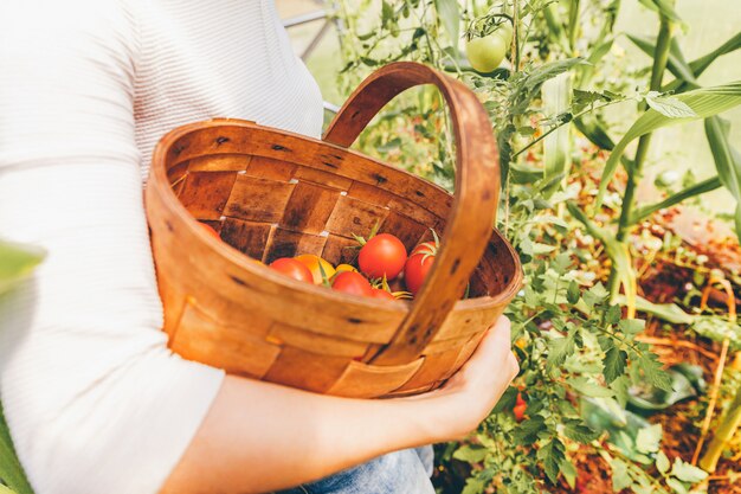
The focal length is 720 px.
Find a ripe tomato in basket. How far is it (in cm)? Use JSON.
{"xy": [419, 265], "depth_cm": 78.7}
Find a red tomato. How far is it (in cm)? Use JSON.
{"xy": [382, 257], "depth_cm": 79.1}
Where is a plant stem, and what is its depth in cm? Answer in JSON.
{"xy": [642, 142], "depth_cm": 115.0}
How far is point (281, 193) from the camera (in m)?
0.785
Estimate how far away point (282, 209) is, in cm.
80.3
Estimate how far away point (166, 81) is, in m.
0.638
